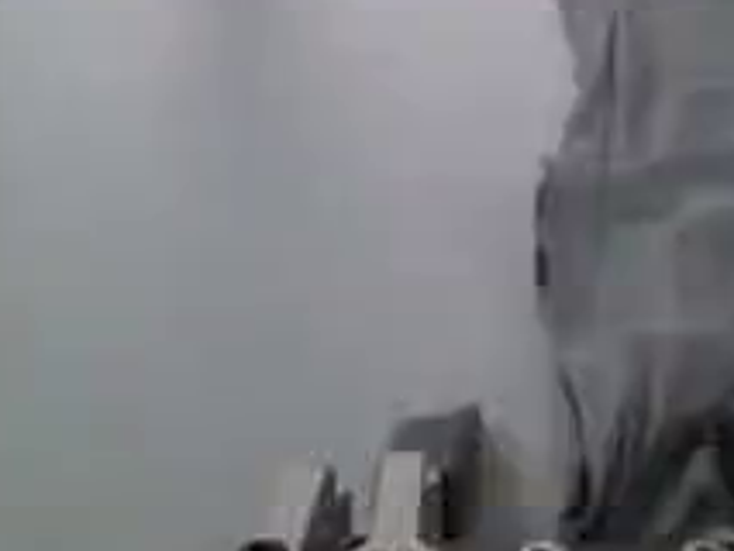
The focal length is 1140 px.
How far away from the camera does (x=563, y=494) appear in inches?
8.73

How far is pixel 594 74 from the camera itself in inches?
15.21

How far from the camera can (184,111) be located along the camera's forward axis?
0.380m

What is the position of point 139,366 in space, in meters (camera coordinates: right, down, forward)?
(-0.049, 0.019, 0.265)

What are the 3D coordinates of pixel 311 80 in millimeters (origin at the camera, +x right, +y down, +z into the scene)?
(-18, -68, 398)

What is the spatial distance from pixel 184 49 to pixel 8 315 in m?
0.170

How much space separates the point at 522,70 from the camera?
0.400 m

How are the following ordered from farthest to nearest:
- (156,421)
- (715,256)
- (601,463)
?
1. (715,256)
2. (156,421)
3. (601,463)

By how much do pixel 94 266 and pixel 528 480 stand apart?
13.3 cm

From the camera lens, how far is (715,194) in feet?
0.994

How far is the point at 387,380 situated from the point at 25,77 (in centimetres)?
21.8

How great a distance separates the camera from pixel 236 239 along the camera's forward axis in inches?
12.20

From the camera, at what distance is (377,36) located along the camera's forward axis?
432 mm

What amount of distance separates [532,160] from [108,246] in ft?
0.404

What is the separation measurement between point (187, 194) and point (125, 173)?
25mm

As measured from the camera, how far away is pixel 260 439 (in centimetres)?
24.2

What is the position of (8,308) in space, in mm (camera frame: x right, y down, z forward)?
(-84, 7, 289)

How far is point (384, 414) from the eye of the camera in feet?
0.806

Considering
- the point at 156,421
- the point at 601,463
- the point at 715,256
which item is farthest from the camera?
the point at 715,256

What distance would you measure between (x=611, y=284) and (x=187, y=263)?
0.108 meters

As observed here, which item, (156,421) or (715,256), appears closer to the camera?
(156,421)
